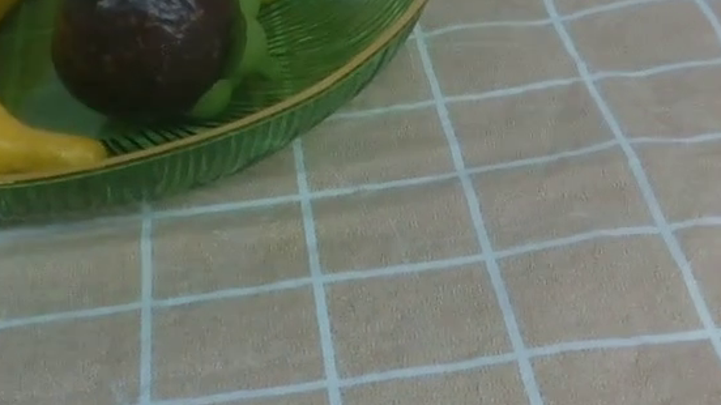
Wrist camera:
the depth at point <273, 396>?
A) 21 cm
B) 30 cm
B
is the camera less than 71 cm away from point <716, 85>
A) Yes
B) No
A
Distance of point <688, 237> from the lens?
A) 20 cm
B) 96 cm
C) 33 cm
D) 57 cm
C
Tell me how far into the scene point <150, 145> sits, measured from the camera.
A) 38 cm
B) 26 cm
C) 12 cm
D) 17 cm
A
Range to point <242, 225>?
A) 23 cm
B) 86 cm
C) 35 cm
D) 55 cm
C
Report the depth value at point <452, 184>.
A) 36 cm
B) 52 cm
A
